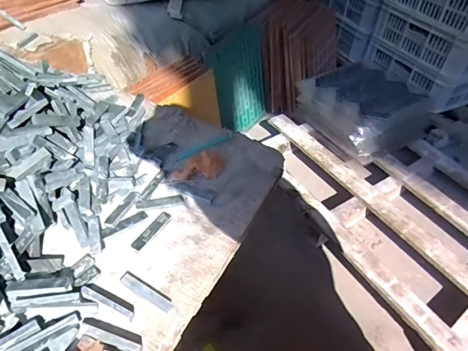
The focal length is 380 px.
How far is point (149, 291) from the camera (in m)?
0.39
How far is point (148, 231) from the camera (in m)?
0.46
